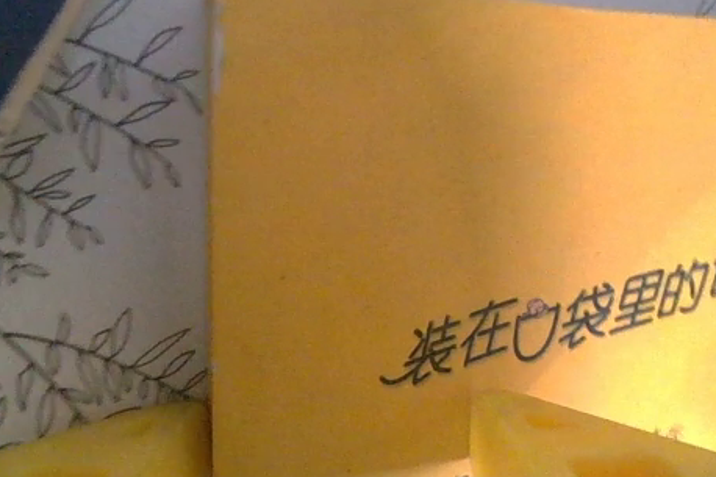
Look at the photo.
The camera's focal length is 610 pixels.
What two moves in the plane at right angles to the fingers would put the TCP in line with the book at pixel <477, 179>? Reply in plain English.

2.0 cm to the right and 3.6 cm up should do it.

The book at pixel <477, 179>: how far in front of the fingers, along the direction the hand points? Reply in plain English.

About 1.0 cm.

